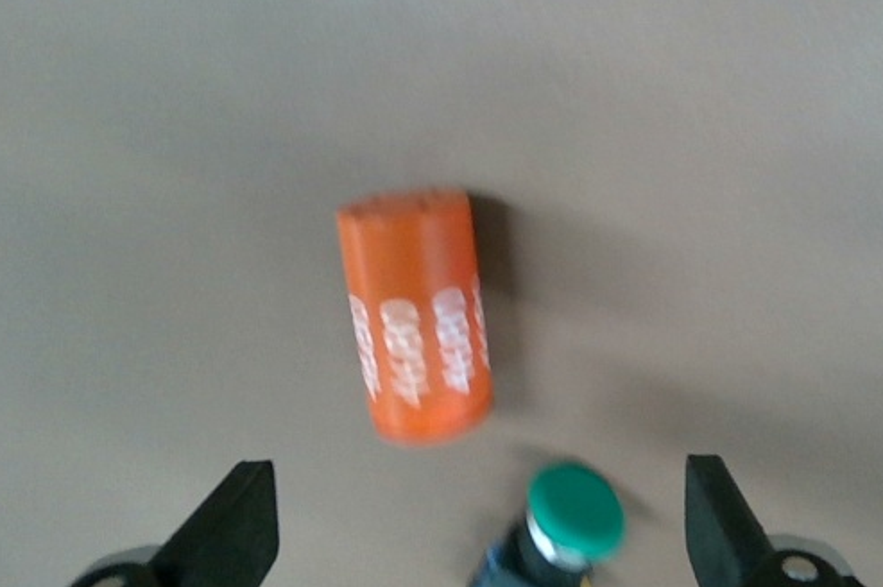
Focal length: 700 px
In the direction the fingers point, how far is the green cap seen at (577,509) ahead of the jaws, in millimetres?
85

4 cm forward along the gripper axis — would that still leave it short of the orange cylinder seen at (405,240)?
Yep.

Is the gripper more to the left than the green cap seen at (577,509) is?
Yep.

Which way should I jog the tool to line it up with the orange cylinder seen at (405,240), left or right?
left

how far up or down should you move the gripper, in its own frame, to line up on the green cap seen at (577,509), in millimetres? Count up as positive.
-55

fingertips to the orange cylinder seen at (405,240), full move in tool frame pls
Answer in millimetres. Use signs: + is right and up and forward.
(-29, 48, 60)

